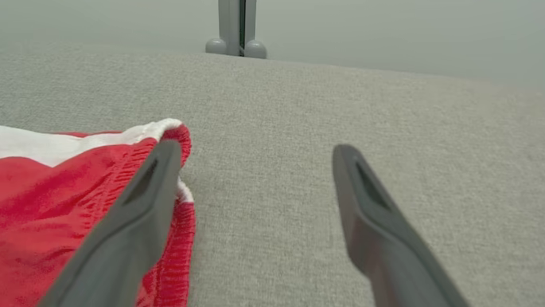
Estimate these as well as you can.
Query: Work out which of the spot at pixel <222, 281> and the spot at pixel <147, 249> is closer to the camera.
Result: The spot at pixel <147, 249>
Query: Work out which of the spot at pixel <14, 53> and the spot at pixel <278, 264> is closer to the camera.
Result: The spot at pixel <278, 264>
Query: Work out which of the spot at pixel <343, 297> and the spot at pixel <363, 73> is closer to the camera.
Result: The spot at pixel <343, 297>
